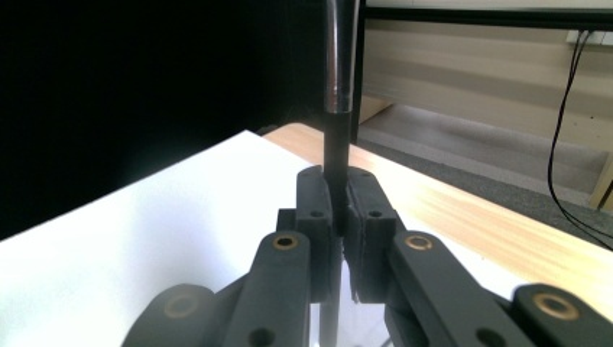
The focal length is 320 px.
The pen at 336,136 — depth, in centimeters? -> approx. 8 centimeters
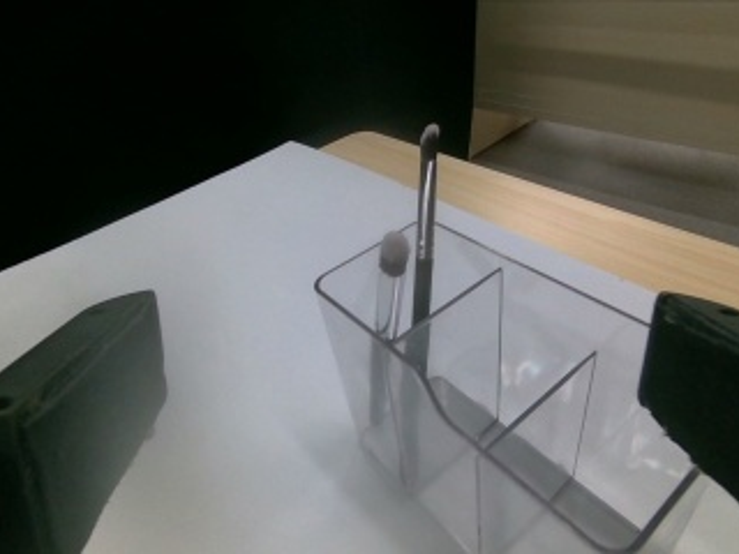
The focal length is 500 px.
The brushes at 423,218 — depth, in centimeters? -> approx. 21 centimeters
